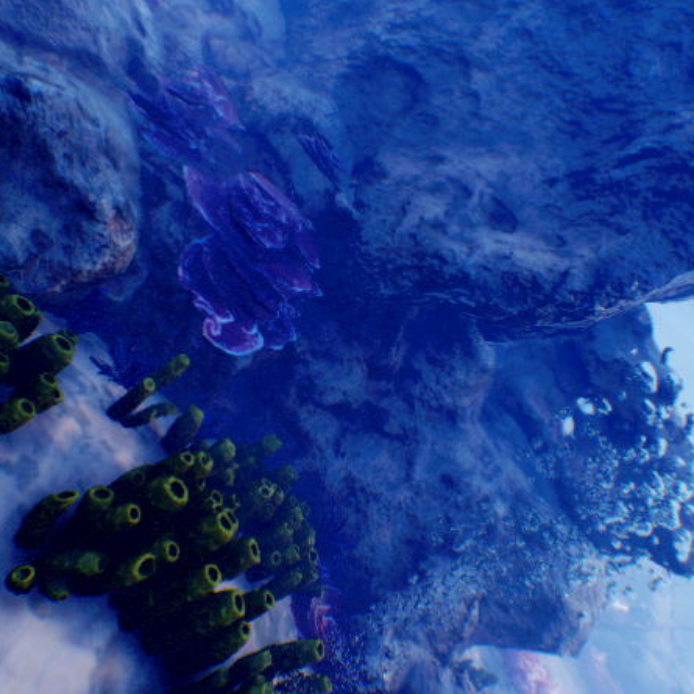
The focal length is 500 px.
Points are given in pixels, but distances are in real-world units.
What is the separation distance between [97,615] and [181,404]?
116 inches

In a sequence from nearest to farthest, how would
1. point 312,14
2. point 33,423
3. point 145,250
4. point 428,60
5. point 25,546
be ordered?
1. point 25,546
2. point 33,423
3. point 145,250
4. point 428,60
5. point 312,14

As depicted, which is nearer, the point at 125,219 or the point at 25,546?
the point at 25,546

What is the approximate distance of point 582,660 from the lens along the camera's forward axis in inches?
584

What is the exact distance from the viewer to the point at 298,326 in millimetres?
6391

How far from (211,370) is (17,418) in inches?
114

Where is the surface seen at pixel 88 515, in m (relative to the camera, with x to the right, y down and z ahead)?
(-1.44, 0.93, 2.81)

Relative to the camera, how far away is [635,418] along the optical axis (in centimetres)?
647

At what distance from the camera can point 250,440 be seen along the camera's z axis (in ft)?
20.8

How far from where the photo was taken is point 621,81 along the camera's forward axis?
19.7ft

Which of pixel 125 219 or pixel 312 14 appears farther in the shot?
pixel 312 14

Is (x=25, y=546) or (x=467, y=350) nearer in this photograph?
(x=25, y=546)

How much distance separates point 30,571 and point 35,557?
0.31 metres

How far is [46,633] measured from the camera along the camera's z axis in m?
2.68

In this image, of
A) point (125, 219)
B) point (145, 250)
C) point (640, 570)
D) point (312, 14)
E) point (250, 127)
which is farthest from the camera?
point (640, 570)

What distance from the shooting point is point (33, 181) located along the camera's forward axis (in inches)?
151

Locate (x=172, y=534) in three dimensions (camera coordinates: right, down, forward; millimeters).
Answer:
(-1059, 1123, 3070)

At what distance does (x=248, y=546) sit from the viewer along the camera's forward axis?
3.30 meters

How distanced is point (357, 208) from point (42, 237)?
3724 millimetres

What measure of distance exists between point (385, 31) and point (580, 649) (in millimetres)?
16497

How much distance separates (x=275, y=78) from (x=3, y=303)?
5.91m

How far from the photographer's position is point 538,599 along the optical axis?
6.38 metres

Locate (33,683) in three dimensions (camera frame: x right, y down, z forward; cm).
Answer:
(-155, 166, 254)
